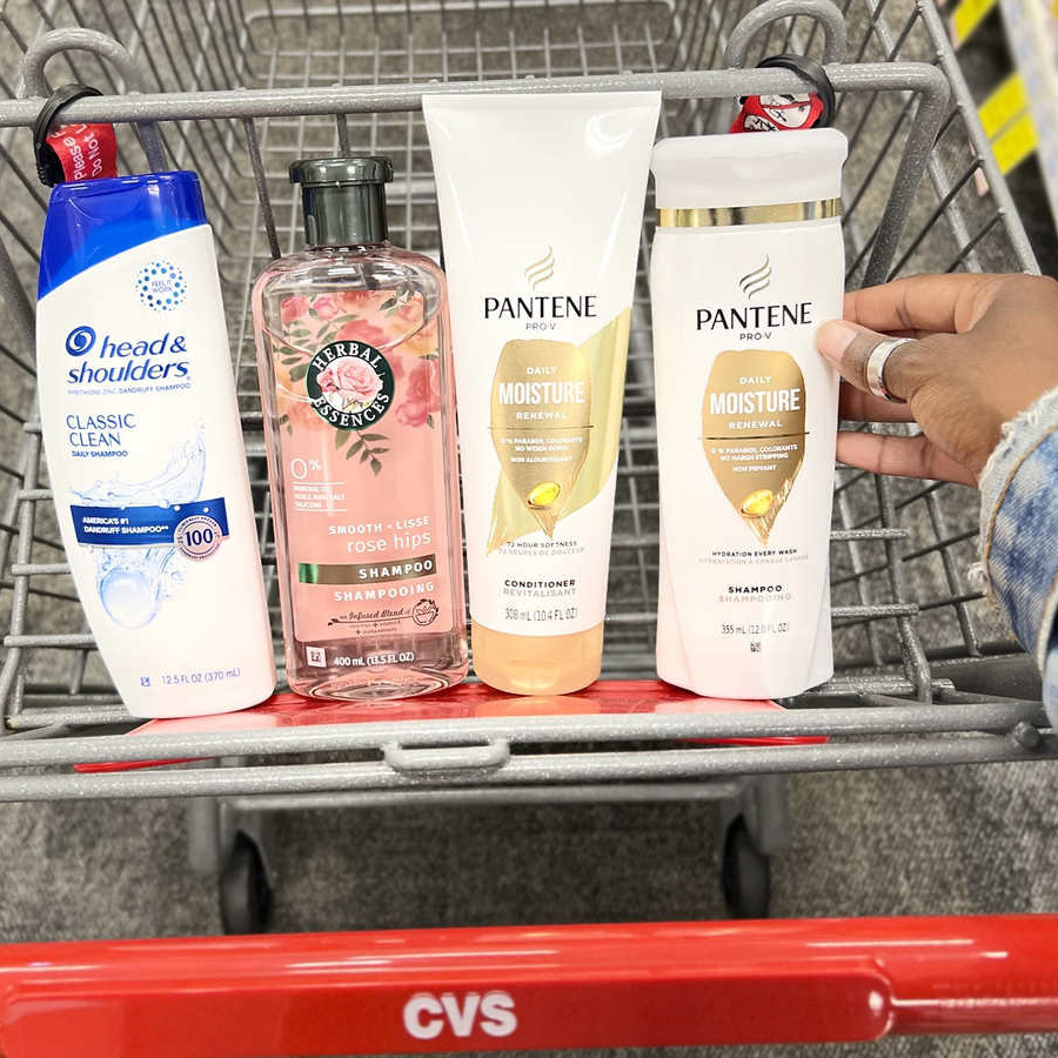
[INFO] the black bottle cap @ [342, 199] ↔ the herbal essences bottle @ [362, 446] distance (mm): 88
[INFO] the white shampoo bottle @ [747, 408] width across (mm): 64
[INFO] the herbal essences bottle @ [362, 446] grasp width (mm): 70
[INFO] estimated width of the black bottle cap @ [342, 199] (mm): 38
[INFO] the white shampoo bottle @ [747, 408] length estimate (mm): 201
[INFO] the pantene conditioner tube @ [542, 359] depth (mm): 417
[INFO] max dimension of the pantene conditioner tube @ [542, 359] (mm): 213
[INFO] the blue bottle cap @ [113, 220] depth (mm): 416
